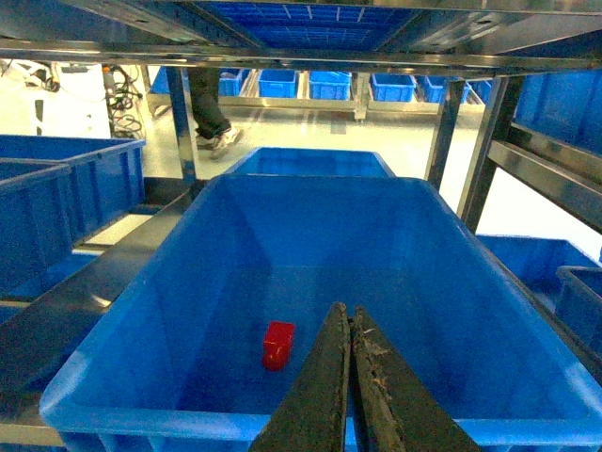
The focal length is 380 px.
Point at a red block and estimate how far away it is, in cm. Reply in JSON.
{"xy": [278, 346], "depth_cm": 42.6}
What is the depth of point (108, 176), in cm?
87.5
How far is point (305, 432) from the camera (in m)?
0.062
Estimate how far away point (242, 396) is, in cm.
40.7
